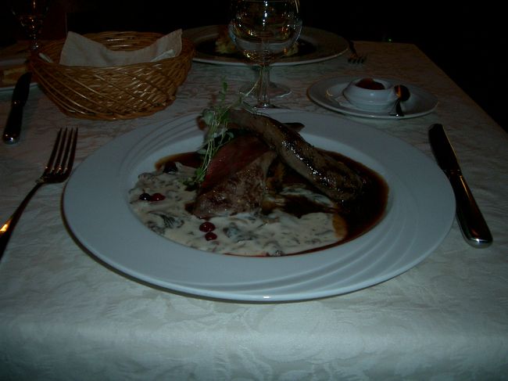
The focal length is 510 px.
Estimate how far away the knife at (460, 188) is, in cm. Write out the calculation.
Opposite edges: (429, 127), (483, 246)
Real size parallel to the image plane ≈ 12.0 cm
Apparent size = √((483 − 429)² + (246 − 127)²) = 131 px
Depth = focal length × real size ÷ apparent size = 510 × 12.0 ÷ 131 = 46.7 cm
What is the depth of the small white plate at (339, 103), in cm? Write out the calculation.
Opposite edges: (307, 96), (438, 101)
Real size parallel to the image plane ≈ 15.9 cm
Apparent size = √((438 − 307)² + (101 − 96)²) = 131 px
Depth = focal length × real size ÷ apparent size = 510 × 15.9 ÷ 131 = 61.9 cm
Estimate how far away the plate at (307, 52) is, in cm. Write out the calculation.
Opposite edges: (193, 46), (348, 47)
Real size parallel to the image plane ≈ 25.2 cm
Apparent size = √((348 − 193)² + (47 − 46)²) = 155 px
Depth = focal length × real size ÷ apparent size = 510 × 25.2 ÷ 155 = 82.9 cm
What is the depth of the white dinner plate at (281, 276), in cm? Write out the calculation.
Opposite edges: (62, 205), (454, 205)
Real size parallel to the image plane ≈ 32.4 cm
Apparent size = 454 − 62 = 392 px
Depth = focal length × real size ÷ apparent size = 510 × 32.4 ÷ 392 = 42.2 cm
